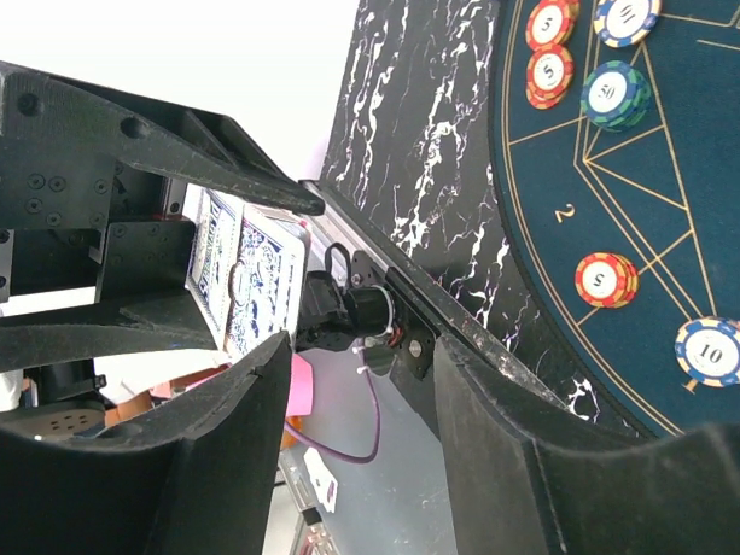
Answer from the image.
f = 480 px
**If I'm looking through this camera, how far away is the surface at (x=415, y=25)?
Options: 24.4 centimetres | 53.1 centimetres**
53.1 centimetres

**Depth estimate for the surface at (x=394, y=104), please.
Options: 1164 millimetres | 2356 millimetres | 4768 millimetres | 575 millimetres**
575 millimetres

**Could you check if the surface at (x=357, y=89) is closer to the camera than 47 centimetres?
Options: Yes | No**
No

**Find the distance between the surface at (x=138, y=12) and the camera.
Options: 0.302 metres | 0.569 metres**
0.569 metres

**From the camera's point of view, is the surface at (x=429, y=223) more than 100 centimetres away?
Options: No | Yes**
No

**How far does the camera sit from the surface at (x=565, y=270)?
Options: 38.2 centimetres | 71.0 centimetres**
38.2 centimetres

